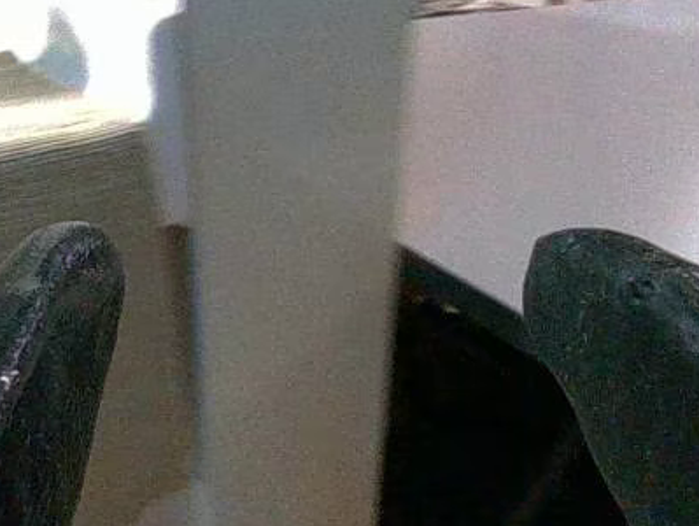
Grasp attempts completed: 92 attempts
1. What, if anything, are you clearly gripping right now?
Nothing clearly gripped
2. I want to know how far the spot at pixel x=289, y=223 is from the camera. (in millimetres) A rough figure will do.
~272 mm.
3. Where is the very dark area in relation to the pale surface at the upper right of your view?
The dark area is below the pale surface.
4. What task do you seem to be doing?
I may be lining up my open gripper with something pale and upright, but the exact task isn't clear.
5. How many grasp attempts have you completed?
92 attempts
